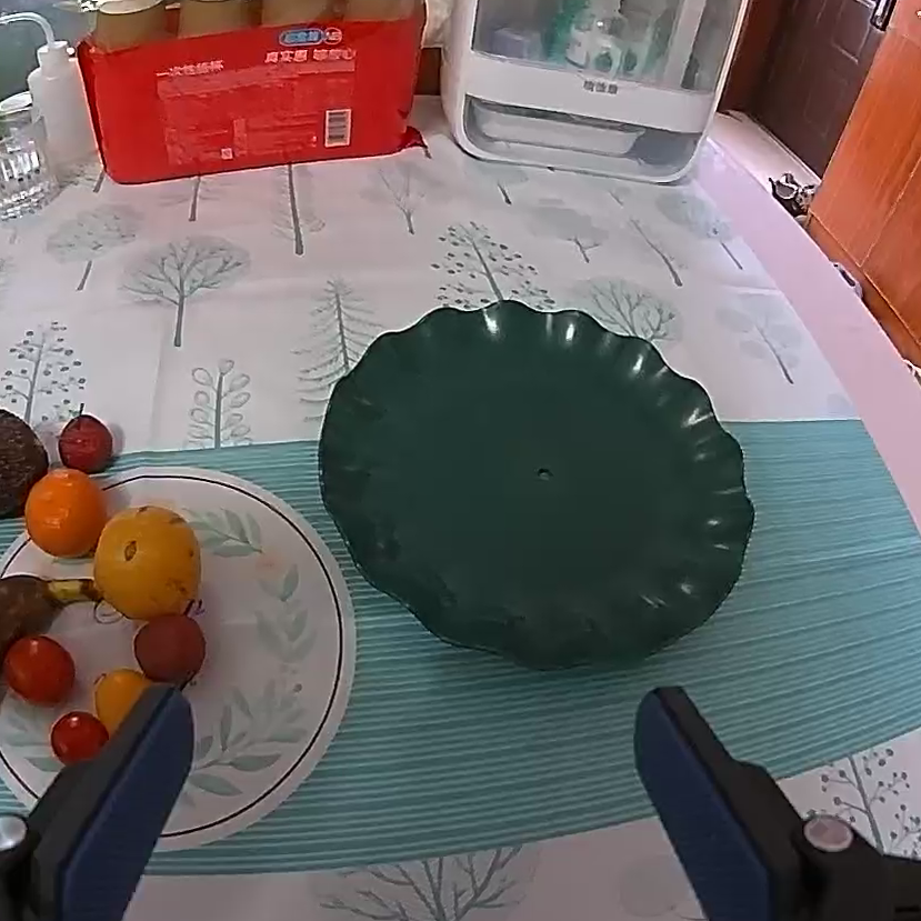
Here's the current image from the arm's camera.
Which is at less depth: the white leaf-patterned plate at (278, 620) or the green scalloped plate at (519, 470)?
The white leaf-patterned plate is closer.
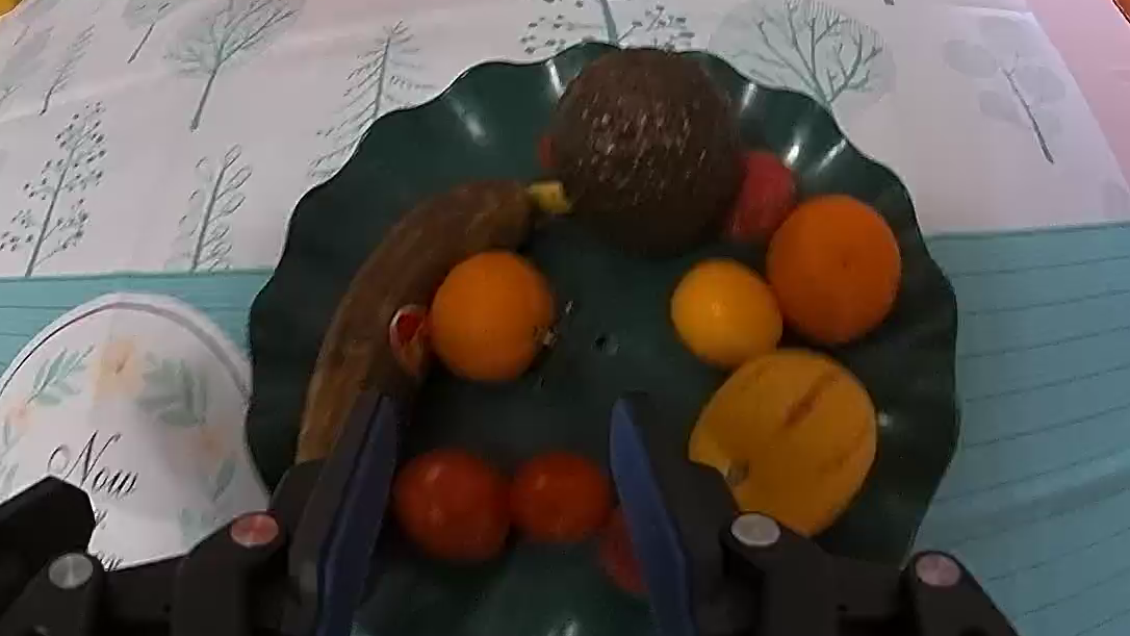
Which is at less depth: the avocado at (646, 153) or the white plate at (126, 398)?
The avocado is closer.
